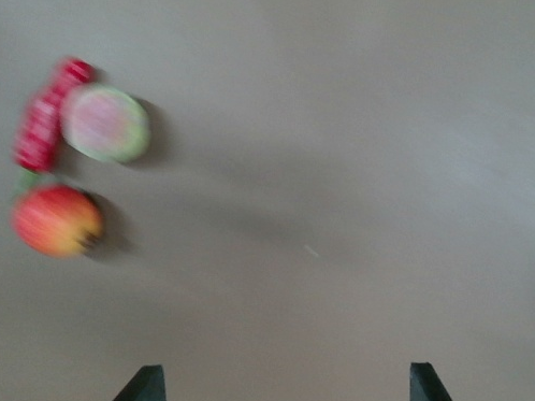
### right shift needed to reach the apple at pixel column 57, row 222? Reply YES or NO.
NO

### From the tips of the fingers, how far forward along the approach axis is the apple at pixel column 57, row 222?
27.4 centimeters

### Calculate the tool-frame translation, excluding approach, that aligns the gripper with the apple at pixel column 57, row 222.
25.6 centimeters to the left, 2.7 centimeters up

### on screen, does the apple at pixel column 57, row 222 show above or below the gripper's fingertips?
above

